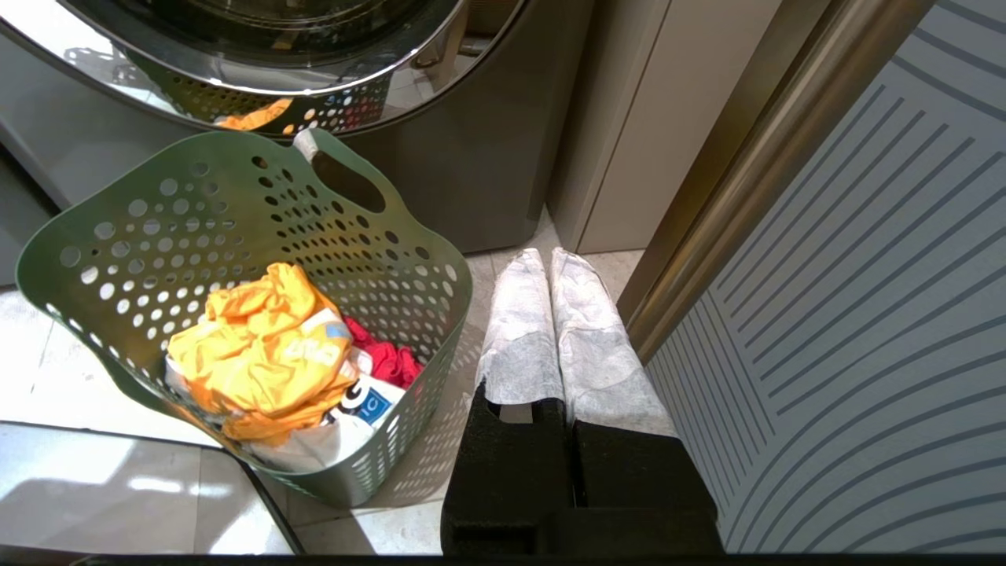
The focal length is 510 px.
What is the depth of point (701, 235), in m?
0.329
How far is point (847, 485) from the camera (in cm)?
25.8
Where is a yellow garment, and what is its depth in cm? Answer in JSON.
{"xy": [260, 362], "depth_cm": 63.0}
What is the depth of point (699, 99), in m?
0.664
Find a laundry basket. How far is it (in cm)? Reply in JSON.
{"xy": [225, 209], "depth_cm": 64.2}
